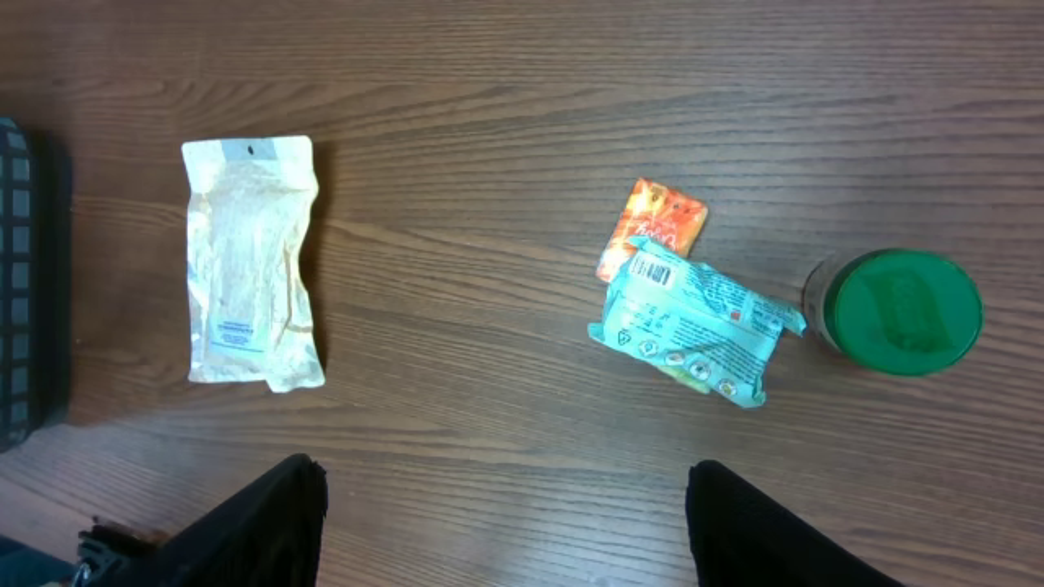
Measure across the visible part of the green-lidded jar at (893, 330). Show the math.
Real size ≈ 6.4 cm
Edges: (893, 250), (893, 374)
Apparent size = 374 - 250 = 124 px
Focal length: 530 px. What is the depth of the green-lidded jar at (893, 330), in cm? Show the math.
Distance from the camera = focal length × real size / apparent size = 530 × 6.4 / 124 = 27.4 cm
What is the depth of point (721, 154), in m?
0.371
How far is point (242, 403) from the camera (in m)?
0.518
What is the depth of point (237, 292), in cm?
47.2
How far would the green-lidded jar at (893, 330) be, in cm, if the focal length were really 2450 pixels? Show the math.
Distance from the camera = focal length × real size / apparent size = 2450 × 6.4 / 124 = 126.5 cm
